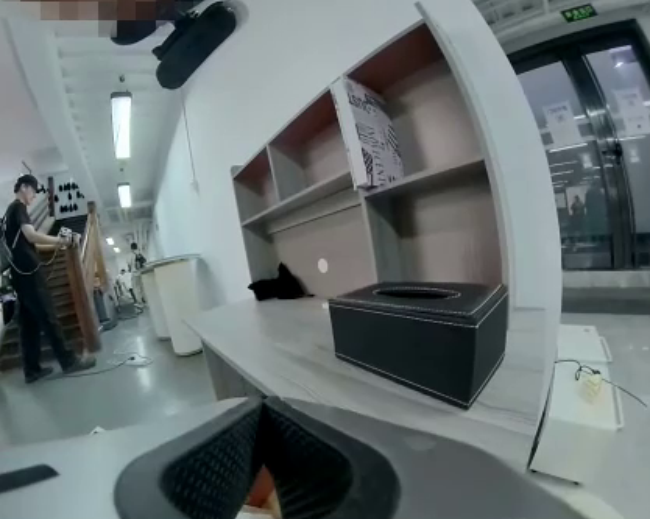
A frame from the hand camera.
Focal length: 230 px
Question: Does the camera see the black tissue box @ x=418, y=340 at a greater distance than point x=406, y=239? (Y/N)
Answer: N

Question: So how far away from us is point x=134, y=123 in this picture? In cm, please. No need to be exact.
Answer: Approximately 227 cm

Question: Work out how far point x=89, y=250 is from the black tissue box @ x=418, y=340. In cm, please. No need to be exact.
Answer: Approximately 431 cm

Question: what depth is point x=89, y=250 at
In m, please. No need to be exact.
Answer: Approximately 2.49 m

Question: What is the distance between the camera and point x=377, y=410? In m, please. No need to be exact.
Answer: Approximately 0.22 m

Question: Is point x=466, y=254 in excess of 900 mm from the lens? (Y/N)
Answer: N

